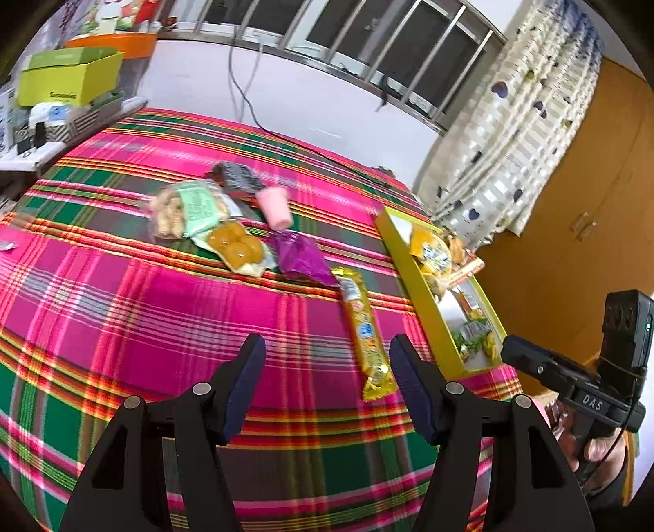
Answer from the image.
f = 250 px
Estimate the real-world distance between the surface at <378, 384> and the surface at <452, 189>.
[a] 1.457 metres
[b] 2.508 metres
[c] 0.847 metres
=> [c]
Guess how far the surface at <354, 361> is from the lens.
[a] 0.117 metres
[b] 0.212 metres
[c] 0.065 metres
[d] 0.381 metres
=> [b]
Determine whether the surface at <514, 411> or the surface at <486, 273> is closer to the camera.
[a] the surface at <514, 411>
[b] the surface at <486, 273>
=> [a]
Would you say the surface at <378, 384> is behind the surface at <452, 189>, depth-wise, from the camera's view?
[a] No
[b] Yes
=> [a]
Please tell me the depth of the surface at <219, 303> as seen from the camera.
[a] 0.425 metres
[b] 0.286 metres
[c] 0.192 metres
[d] 0.129 metres
=> [c]
What's the distance from my viewpoint to the surface at <326, 407>?
[a] 0.171 metres
[b] 0.109 metres
=> [a]
Judging from the image, how far is the surface at <326, 407> from the surface at <486, 273>?
[a] 1.727 metres
[b] 1.099 metres
[c] 0.700 metres
=> [b]
